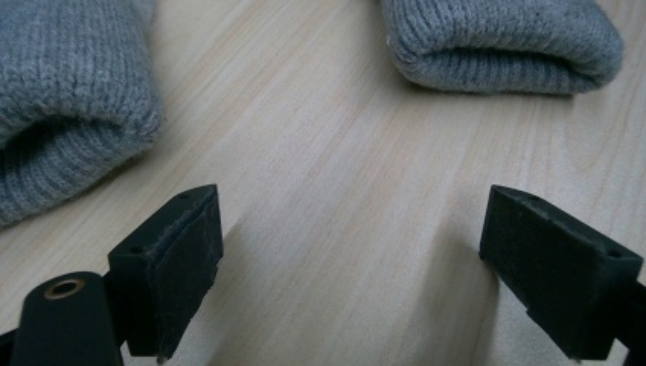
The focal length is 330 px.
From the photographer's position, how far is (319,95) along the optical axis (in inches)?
5.40

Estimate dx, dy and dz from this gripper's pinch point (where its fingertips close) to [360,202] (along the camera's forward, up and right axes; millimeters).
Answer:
(2, 1, 3)

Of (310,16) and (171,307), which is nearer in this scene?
(171,307)

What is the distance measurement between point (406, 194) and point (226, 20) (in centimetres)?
11.9

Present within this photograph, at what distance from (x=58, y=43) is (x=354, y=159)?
3.68 inches

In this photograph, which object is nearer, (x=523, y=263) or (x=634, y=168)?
(x=523, y=263)

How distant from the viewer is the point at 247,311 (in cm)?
9.9

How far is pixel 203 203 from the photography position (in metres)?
0.080

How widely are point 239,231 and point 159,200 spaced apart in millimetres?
32

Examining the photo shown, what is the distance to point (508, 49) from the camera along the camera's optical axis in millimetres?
121

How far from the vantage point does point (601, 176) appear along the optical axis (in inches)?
4.78

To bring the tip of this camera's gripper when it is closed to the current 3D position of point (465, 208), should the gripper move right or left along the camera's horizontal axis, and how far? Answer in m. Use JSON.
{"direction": "right", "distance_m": 0.040}

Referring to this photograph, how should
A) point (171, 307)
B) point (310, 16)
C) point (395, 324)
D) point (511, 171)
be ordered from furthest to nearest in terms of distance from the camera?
1. point (310, 16)
2. point (511, 171)
3. point (395, 324)
4. point (171, 307)

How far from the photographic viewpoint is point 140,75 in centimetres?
9.8

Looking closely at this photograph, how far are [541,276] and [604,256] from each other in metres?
0.016

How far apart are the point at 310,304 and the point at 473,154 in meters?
0.081

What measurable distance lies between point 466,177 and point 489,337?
5.3cm

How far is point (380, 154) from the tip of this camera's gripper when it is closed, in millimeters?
24

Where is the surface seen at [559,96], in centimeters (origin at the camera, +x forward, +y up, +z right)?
(13.8, 3.6, 10.0)

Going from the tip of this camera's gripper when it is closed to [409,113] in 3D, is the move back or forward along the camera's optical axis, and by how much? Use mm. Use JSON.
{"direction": "forward", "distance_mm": 20}

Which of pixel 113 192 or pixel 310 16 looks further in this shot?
pixel 310 16

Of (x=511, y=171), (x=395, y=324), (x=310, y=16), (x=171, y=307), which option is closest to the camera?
(x=171, y=307)

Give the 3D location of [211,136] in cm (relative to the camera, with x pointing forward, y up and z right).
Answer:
(12.7, 1.8, -4.3)

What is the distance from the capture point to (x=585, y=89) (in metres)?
0.130

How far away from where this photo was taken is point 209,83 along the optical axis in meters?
0.140

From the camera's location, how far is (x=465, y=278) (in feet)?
0.342

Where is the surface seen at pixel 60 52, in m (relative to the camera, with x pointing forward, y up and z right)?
(0.085, 0.034, -0.068)
